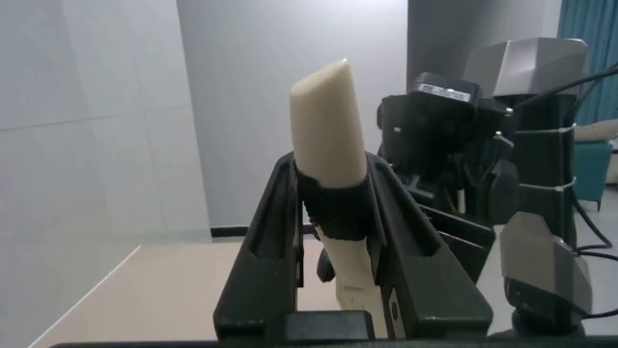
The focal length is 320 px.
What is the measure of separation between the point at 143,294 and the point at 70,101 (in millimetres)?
470

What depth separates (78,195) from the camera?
2.437ft

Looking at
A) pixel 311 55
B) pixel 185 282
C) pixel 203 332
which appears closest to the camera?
pixel 203 332

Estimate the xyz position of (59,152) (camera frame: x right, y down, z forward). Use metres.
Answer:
(-0.545, -0.059, 0.686)

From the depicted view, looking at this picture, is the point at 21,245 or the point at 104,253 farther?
the point at 104,253

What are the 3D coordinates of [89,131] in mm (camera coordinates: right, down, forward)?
(-541, -117, 775)

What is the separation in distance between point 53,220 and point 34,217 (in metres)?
0.047

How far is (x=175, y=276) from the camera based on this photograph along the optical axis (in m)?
0.785

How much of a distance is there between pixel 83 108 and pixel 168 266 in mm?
445

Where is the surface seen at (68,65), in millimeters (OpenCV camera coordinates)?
(-522, -249, 680)

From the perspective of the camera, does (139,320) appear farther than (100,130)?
No

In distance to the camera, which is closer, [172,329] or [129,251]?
[172,329]

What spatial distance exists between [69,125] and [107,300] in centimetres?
40.8

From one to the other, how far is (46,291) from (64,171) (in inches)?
10.15

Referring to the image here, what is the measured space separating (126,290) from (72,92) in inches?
18.65

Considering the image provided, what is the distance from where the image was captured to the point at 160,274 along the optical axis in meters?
0.798

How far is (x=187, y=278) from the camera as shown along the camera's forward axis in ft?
2.539

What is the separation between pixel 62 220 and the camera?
27.38 inches

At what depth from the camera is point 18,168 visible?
23.24 inches

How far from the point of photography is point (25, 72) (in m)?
0.594

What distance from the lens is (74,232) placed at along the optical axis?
0.734 metres

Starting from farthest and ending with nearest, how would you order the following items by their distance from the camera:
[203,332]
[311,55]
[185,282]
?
[311,55]
[185,282]
[203,332]

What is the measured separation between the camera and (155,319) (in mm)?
631
